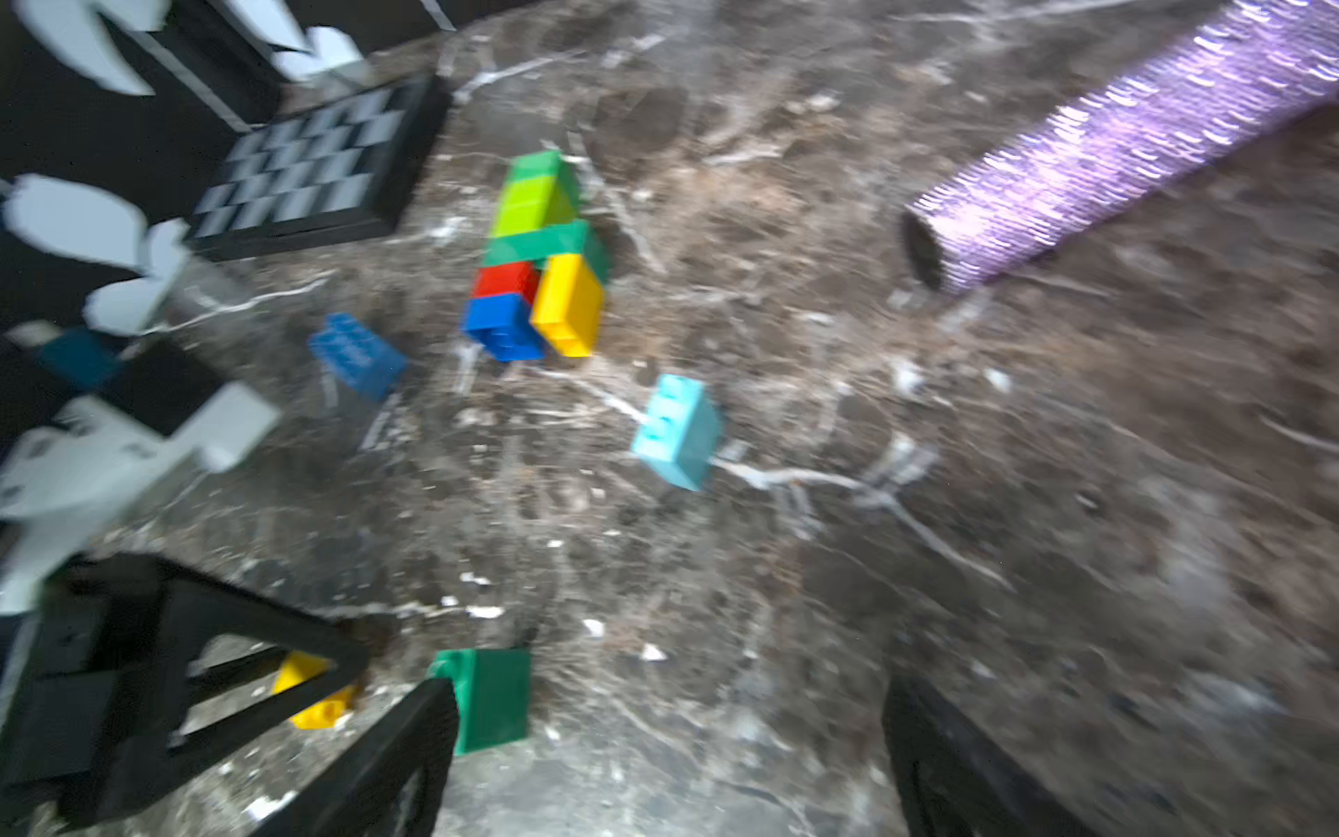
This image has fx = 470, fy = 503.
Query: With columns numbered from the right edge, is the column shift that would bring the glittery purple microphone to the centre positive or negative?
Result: Positive
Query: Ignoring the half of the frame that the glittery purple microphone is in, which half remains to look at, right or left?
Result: Left
